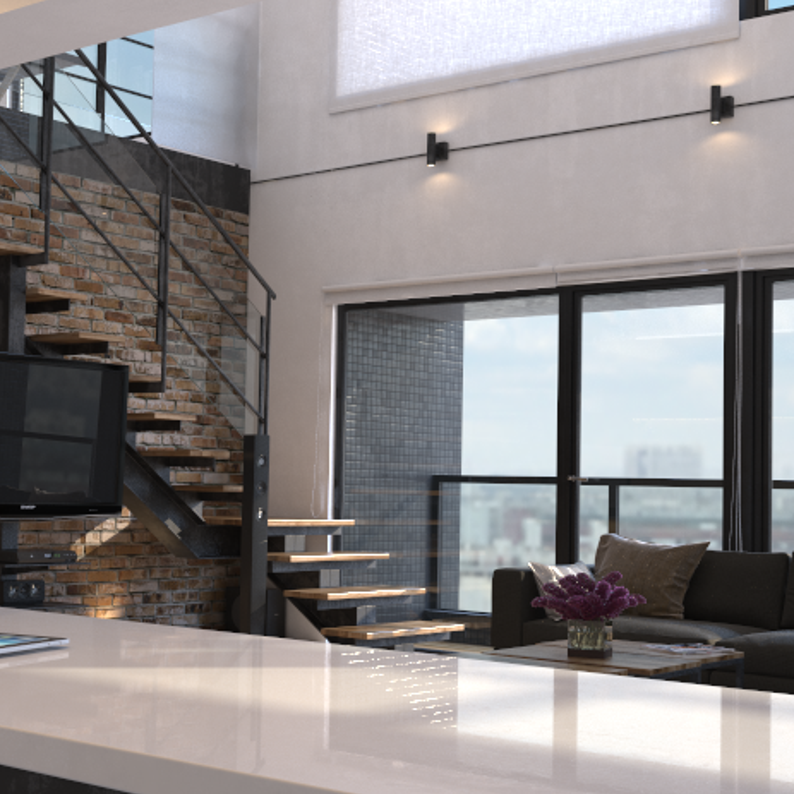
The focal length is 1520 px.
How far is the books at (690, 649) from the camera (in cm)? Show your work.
Opposite edges: (640, 647), (733, 648)
True size ≈ 34.6 cm
Size in the image = sqrt((733 - 640)^2 + (648 - 647)^2) = 93 px
Distance from the camera = focal length * true size / size in the image = 1520 * 34.6 / 93 = 565.5 cm
